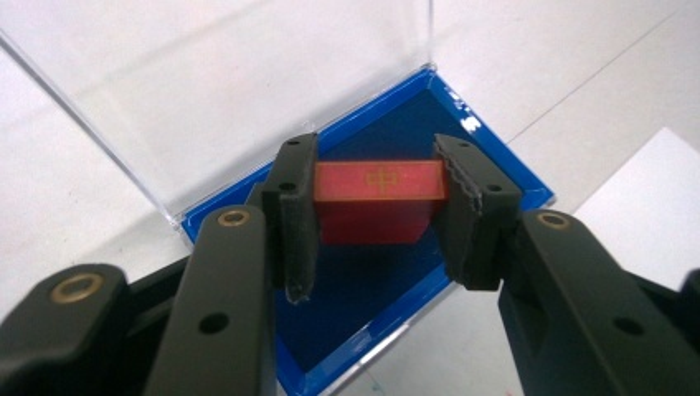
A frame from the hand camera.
In this picture, how far from the camera is the surface at (30,268) (centimetres)? No need to be exact.
14
In this picture, how far from the camera is the surface at (94,149) (centimetres)? No need to be exact.
16
In this picture, how far from the camera is the surface at (314,60) (centimetres)? No need to be exact.
19
In this picture, how far from the camera is the surface at (238,114) (centimetres)? No need to be exact.
17
In this picture, how far from the camera is the surface at (357,282) (centimetres)? No need to be exact.
14
In this picture, how far from the camera is the surface at (489,327) (centimetres)? No need to be exact.
15
I want to know how far the surface at (172,152) is from the camera. Measure in centimetres. No need to be exact.
16
